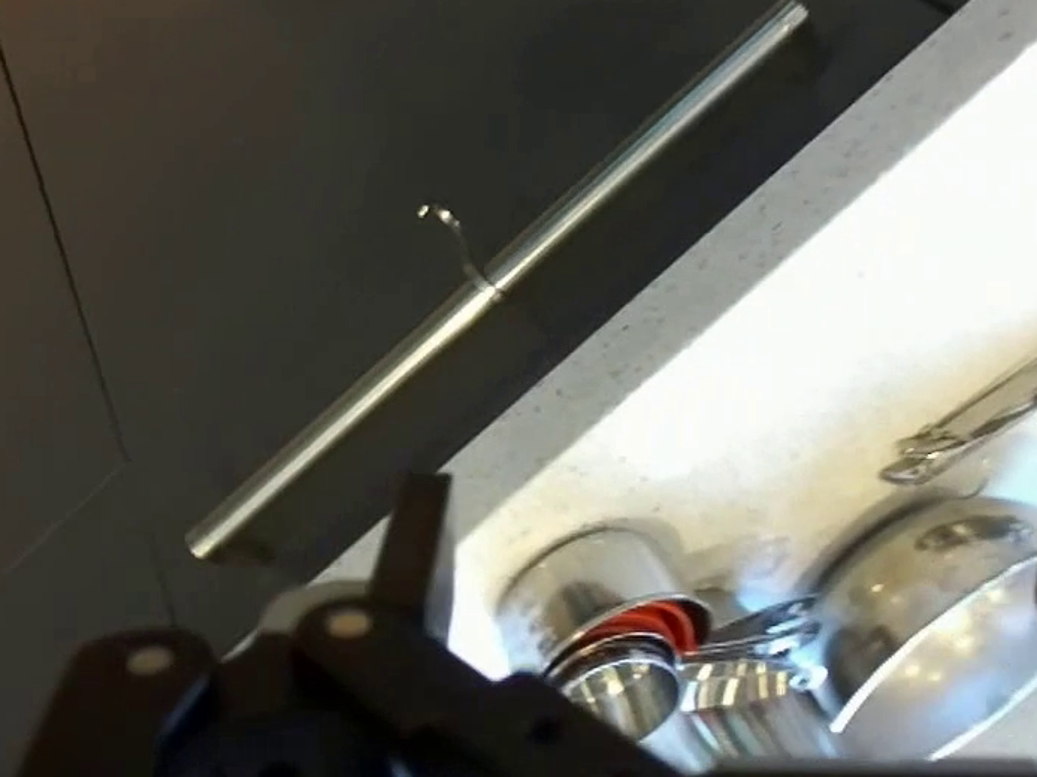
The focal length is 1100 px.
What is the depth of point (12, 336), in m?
0.715
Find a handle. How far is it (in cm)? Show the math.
Pixel: (454, 316)
Edges: (191, 549), (800, 3)
Span in the image = √((800 − 191)² + (549 − 3)²) = 818 px
True span ≈ 36.4 cm
Depth = focal length × true span / span in the image = 1100 × 36.4 / 818 = 48.9 cm
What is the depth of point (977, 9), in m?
0.408
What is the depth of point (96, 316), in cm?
67.2
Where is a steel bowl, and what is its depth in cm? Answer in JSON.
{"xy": [940, 573], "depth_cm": 52.8}
